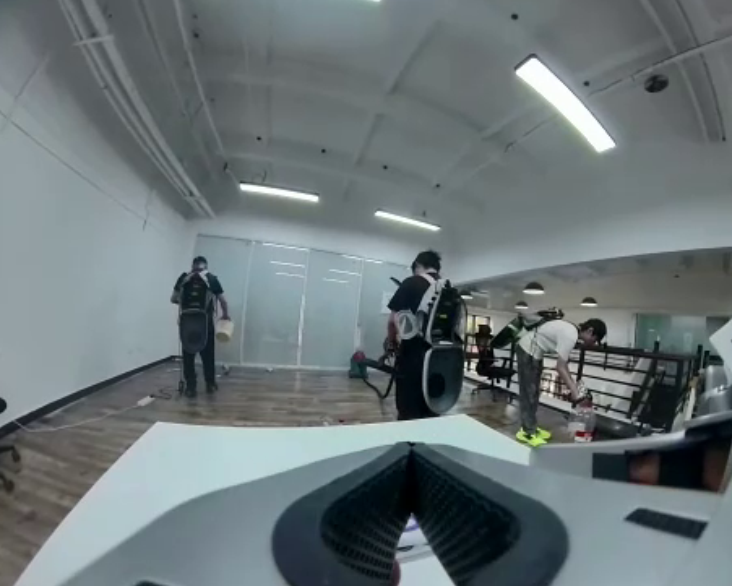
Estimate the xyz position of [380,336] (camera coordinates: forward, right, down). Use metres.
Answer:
(4.887, 0.284, 0.882)

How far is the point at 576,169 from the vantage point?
2.55 metres

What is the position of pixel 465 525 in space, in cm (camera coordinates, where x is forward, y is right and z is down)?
(5.2, 2.8, 7.2)

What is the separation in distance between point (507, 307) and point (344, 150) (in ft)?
16.22

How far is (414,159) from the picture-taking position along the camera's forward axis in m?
3.74

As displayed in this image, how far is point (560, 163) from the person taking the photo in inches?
108.42

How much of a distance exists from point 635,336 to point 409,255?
16.476 feet

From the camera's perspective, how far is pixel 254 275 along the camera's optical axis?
14.624ft

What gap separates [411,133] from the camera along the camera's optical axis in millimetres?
3203

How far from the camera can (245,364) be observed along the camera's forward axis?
4.21 meters

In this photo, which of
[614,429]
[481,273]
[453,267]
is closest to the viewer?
[614,429]

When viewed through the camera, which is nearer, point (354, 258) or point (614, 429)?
point (614, 429)

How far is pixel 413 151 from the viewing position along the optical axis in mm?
3563

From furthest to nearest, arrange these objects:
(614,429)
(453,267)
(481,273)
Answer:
(453,267) → (481,273) → (614,429)

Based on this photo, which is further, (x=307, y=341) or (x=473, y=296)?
(x=473, y=296)

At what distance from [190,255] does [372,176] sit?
3.52 m

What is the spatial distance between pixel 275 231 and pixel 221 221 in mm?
1037

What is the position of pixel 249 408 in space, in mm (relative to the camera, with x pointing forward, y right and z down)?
(2345, -1268, 1170)

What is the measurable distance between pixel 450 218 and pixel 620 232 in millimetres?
3522

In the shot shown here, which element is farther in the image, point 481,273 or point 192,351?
point 481,273

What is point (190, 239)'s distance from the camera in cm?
418.4

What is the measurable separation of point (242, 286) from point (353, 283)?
80.93 inches

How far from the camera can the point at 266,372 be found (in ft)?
13.05
